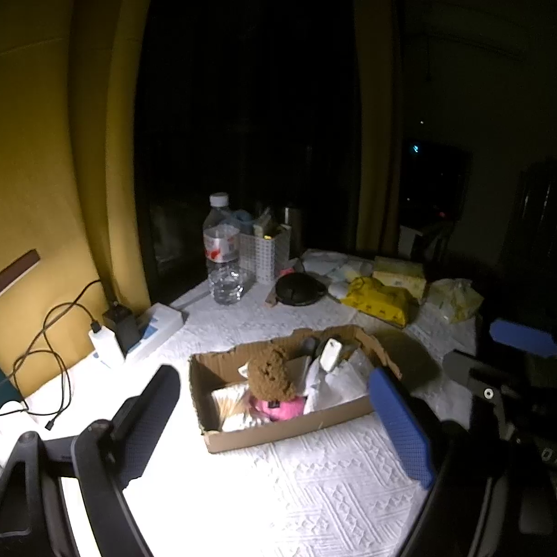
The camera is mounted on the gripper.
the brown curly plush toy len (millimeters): 68
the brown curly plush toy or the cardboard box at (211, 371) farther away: cardboard box
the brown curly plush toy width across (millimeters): 47
